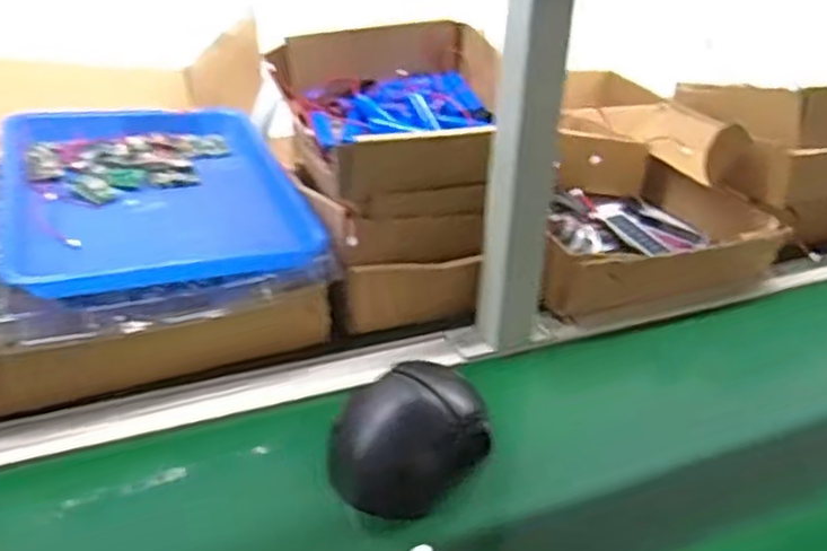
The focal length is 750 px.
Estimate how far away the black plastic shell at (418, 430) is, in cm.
53.8
